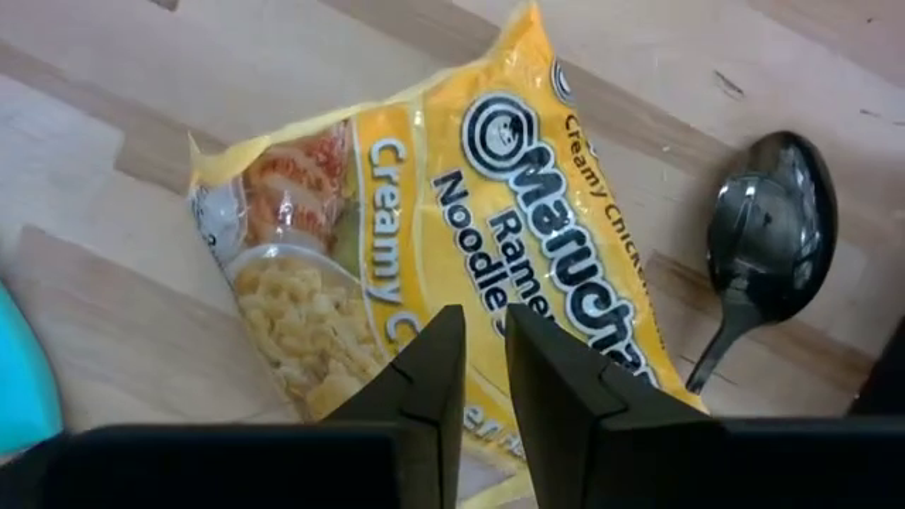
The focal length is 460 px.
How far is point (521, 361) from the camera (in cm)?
9.8
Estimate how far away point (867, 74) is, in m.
0.160
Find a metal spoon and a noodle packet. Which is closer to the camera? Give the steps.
Metal spoon: at (771, 232), depth ≈ 15.6 cm
Noodle packet: at (419, 202), depth ≈ 12.7 cm
Compare the depths: 12.7 < 15.6
Closer to the camera: noodle packet
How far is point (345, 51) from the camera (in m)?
0.156
